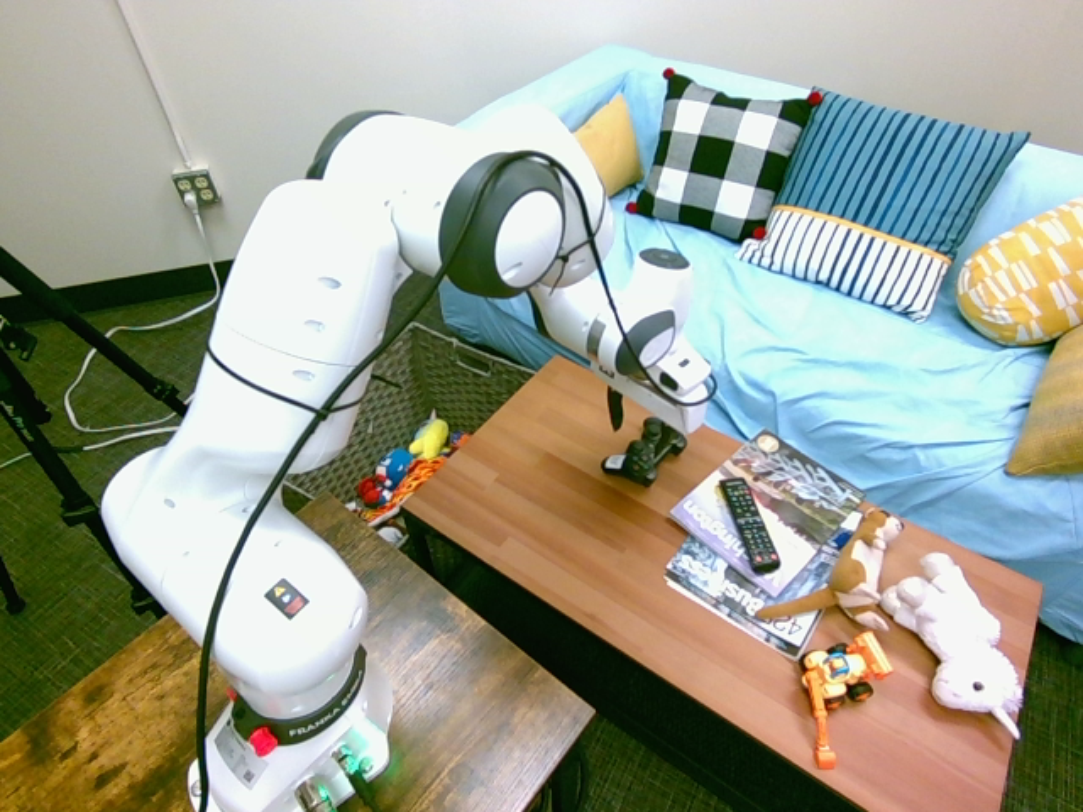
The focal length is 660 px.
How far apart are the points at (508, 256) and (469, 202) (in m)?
0.043
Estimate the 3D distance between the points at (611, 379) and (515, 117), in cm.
54.5
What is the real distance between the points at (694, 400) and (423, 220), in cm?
56.6
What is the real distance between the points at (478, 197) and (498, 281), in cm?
5.8
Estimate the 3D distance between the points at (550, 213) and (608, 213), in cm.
17.6
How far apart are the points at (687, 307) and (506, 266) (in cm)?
48.0
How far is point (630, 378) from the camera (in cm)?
100.5
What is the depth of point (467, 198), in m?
0.443
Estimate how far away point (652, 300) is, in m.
0.829
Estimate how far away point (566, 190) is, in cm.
55.5
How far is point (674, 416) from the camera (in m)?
0.969
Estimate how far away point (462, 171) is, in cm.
45.4
